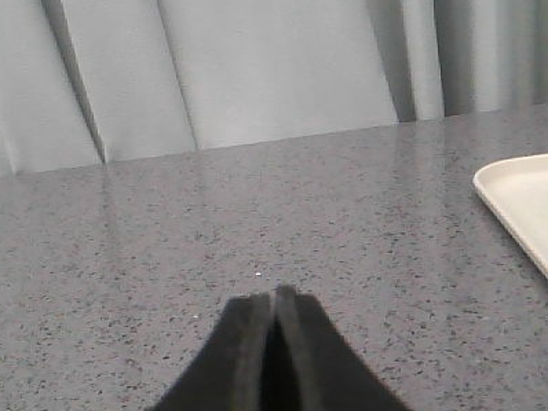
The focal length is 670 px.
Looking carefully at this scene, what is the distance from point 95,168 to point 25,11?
14.9 centimetres

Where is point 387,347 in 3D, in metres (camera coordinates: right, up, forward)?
(0.049, -0.061, 0.291)

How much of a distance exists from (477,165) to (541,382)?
252 mm

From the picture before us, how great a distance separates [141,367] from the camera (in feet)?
0.998

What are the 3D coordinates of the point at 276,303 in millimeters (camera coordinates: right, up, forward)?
(0, -17, 118)

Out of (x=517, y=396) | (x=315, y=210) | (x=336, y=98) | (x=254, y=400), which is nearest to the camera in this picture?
(x=254, y=400)

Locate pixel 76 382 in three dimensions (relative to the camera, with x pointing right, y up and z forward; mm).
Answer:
(-87, -78, 301)

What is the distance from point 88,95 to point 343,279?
1.157 ft

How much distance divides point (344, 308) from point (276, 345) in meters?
0.221

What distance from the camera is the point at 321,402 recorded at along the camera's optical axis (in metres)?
0.082

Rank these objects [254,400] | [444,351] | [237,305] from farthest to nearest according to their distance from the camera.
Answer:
1. [444,351]
2. [237,305]
3. [254,400]

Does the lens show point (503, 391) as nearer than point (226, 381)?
No

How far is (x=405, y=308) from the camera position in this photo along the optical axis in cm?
31.9

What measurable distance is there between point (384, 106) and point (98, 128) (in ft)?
0.873

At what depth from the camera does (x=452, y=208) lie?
42.1cm

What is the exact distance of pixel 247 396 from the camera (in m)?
0.084

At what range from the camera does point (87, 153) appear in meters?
0.633

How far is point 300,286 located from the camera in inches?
13.95

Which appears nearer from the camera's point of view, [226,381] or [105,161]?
[226,381]

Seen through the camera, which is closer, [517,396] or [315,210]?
[517,396]

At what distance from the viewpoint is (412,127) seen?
60.3cm

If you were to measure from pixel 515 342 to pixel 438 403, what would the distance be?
1.95 inches

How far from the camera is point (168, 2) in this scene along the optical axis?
23.62 inches
